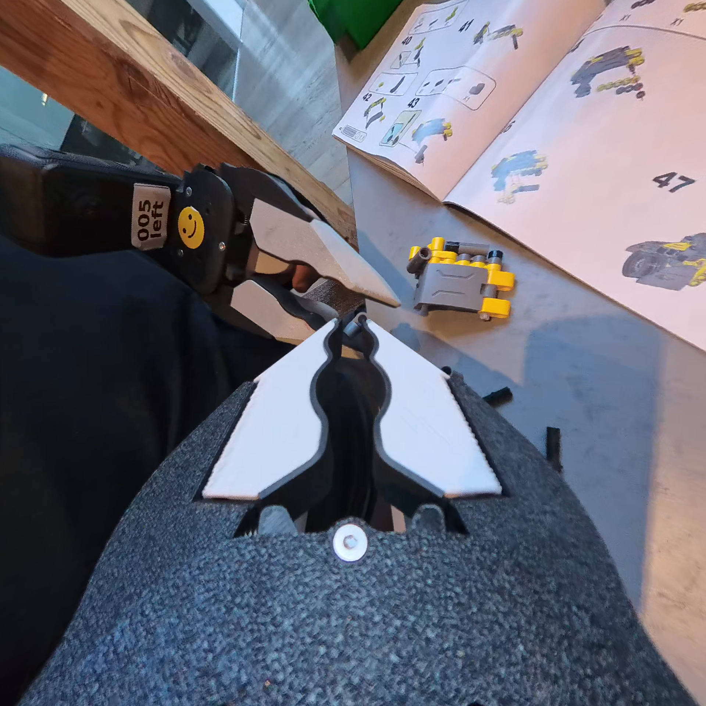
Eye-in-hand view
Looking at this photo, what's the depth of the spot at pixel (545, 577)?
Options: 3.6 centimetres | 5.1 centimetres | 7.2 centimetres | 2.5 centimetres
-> 5.1 centimetres
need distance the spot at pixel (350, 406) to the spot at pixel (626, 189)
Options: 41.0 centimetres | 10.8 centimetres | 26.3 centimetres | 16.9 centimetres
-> 26.3 centimetres
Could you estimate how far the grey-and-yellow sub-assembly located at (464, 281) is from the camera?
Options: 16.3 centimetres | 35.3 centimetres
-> 16.3 centimetres
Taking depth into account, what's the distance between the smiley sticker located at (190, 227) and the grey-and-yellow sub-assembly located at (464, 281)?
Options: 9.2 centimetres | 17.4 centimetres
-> 17.4 centimetres
